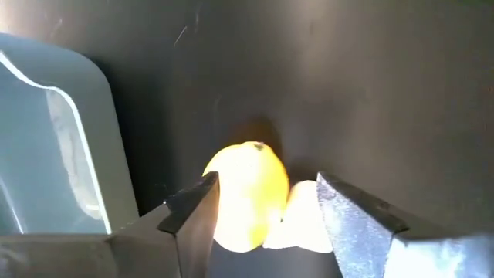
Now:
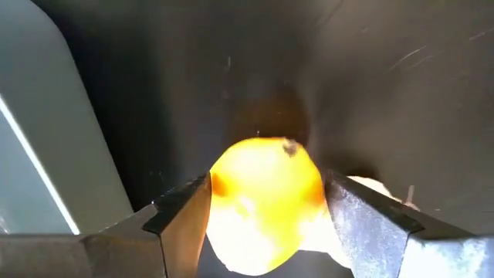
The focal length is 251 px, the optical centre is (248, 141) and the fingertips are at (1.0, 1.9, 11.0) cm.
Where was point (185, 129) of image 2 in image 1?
[184, 146]
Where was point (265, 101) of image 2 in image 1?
[244, 124]
